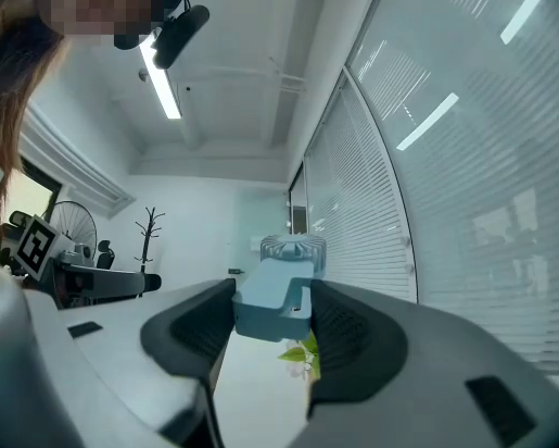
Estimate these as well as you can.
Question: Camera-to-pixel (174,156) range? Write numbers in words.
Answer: Two hundred fifty-eight centimetres.

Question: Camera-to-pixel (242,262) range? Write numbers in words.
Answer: Two hundred twenty-five centimetres.

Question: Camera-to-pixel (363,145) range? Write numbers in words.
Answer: Seventy-seven centimetres.

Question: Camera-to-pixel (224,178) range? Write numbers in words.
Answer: Two hundred fifty-nine centimetres.

